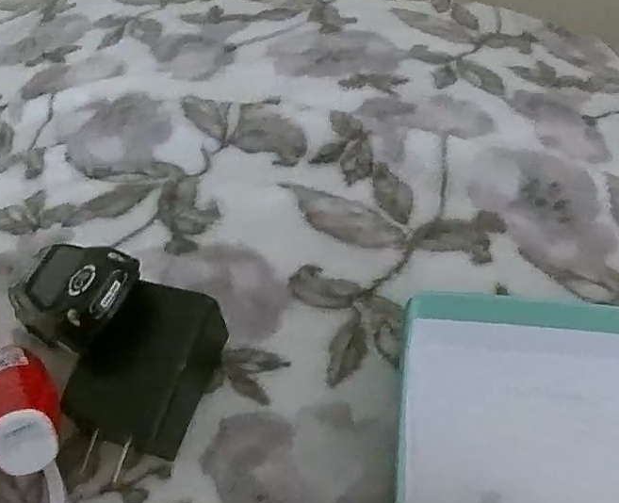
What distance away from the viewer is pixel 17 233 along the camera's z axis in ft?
0.819

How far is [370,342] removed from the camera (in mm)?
212

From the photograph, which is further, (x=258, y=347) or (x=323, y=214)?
(x=323, y=214)

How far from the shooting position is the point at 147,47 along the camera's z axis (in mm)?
347

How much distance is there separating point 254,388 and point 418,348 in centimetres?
6.0

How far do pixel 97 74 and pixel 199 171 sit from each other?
0.125m

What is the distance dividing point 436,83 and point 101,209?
7.50 inches

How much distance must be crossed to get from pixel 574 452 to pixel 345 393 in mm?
85

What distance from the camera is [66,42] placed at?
36.1 centimetres

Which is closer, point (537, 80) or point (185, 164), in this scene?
point (185, 164)

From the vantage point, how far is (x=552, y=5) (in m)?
0.403

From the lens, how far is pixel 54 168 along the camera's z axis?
273 millimetres

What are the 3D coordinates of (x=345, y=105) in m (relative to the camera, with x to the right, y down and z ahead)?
(0.017, -0.077, 0.300)

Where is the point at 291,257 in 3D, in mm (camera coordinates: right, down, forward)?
(-7, 2, 235)

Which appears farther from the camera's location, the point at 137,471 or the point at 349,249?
the point at 349,249

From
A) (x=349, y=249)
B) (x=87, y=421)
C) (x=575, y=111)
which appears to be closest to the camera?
(x=87, y=421)

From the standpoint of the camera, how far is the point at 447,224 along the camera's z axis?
0.247 m

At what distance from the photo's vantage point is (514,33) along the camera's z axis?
364 mm

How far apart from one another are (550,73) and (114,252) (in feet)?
0.930

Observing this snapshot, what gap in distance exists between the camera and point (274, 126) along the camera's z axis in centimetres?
27.4

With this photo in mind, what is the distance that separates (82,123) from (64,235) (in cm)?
7.8

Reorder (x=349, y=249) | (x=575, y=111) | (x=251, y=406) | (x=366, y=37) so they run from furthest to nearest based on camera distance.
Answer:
1. (x=366, y=37)
2. (x=575, y=111)
3. (x=349, y=249)
4. (x=251, y=406)

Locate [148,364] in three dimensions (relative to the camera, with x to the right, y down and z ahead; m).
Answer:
(-0.052, 0.034, 0.177)
